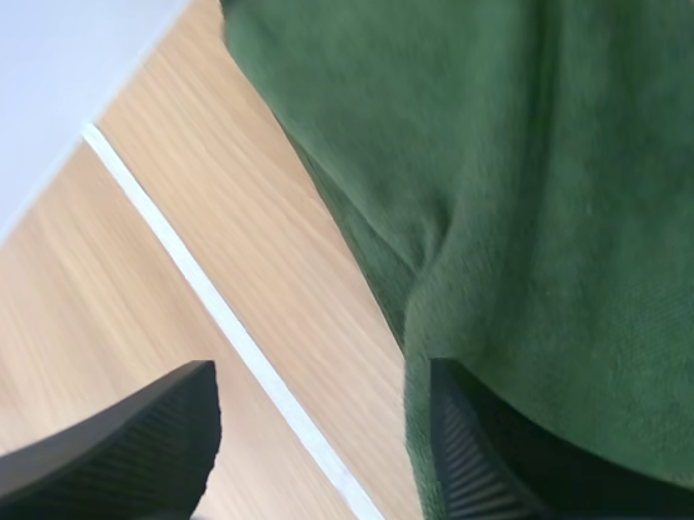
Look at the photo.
### So how far away from us is the surface at (574, 248) in this picture? Tell me briefly.
Maybe 0.205 meters.

### nearer the camera? the surface at (558, 471) or the surface at (547, 320)
Answer in a sentence.
I'd say the surface at (558, 471).

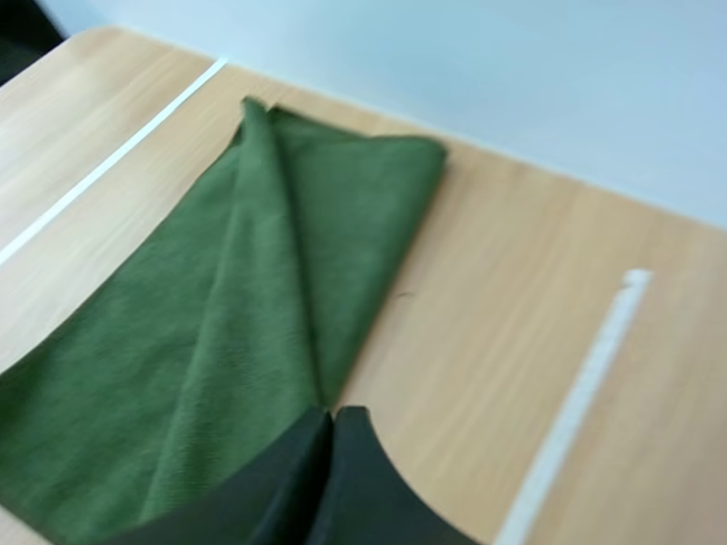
### So how far away from us is the surface at (243, 415) in this picture? Tell me briefly.
Maybe 0.326 meters.

### nearer the camera? the surface at (334, 432) or the surface at (286, 193)
Answer in a sentence.
I'd say the surface at (334, 432).

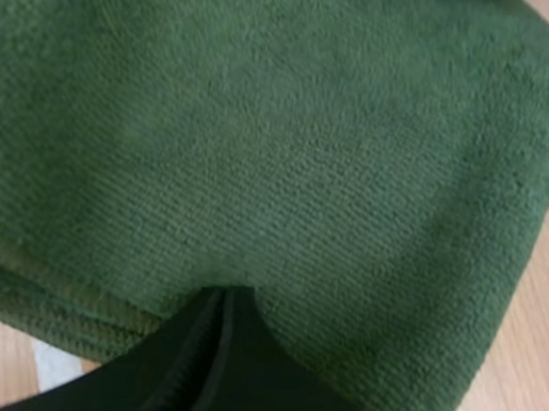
### So how far away from us is the surface at (332, 356) in this picture? Tell me briefly.
Maybe 0.115 meters.

### nearer the camera? the surface at (145, 103) or the surface at (531, 396)
Answer in a sentence.
I'd say the surface at (145, 103).

